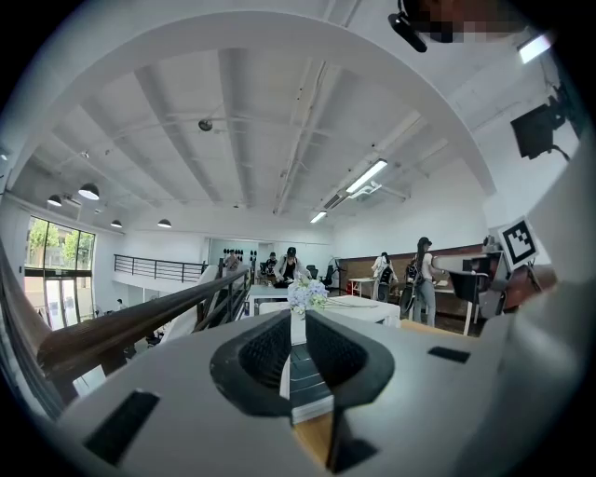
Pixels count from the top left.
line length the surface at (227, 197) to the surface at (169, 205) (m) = 2.98
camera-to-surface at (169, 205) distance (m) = 4.97
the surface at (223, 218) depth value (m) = 5.76
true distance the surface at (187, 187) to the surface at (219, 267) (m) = 3.46
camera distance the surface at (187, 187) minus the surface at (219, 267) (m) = -1.20
